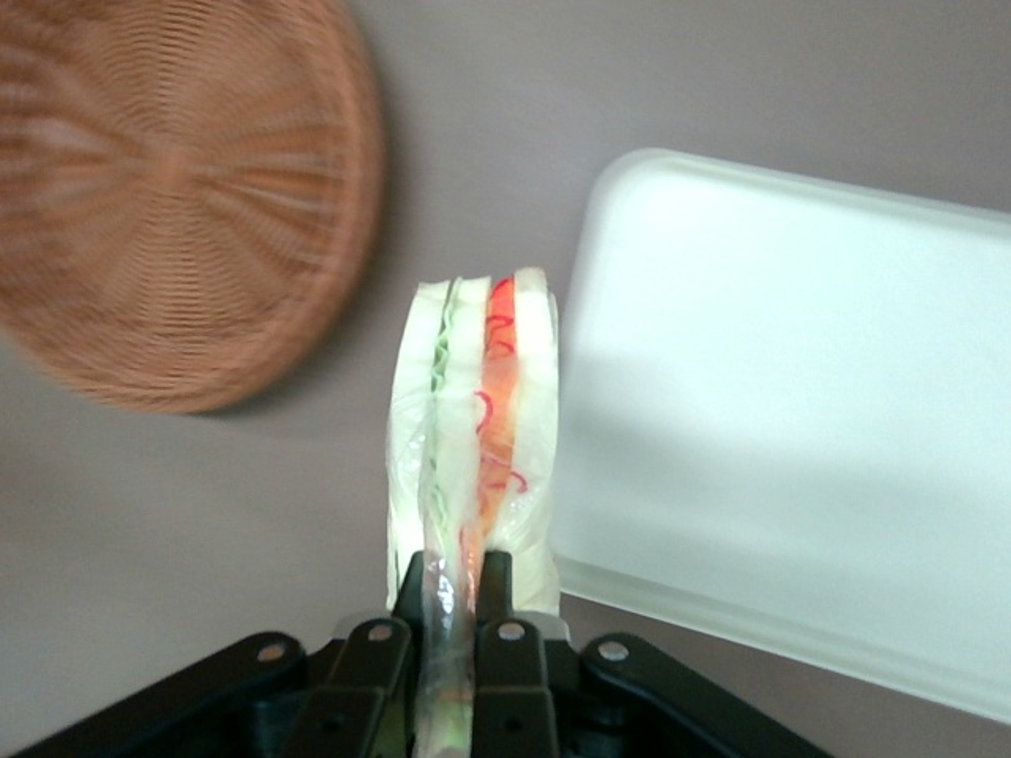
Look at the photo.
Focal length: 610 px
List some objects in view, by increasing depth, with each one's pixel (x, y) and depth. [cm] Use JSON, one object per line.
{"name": "white plastic tray", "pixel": [785, 430], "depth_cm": 35.1}
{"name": "brown wicker basket", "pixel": [190, 190], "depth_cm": 38.5}

